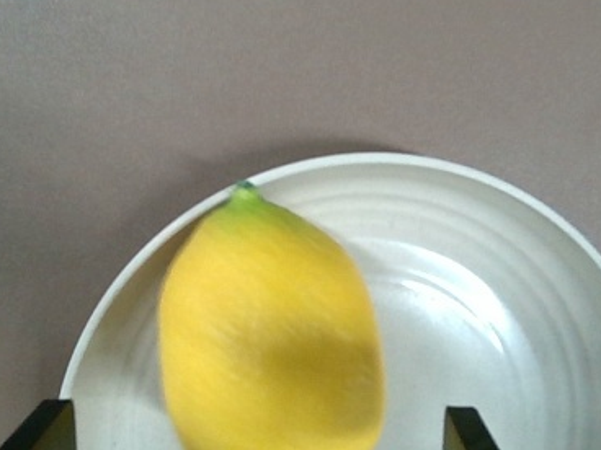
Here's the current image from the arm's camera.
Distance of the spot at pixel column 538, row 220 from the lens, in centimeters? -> 19.9 centimeters
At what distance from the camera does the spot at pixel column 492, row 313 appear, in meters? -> 0.214 meters
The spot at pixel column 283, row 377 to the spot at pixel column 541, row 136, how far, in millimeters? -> 125 millimeters
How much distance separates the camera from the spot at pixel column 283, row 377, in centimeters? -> 15.8 centimeters
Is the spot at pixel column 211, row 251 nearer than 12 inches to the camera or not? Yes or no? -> yes
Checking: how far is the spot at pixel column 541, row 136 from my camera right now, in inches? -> 8.5 inches
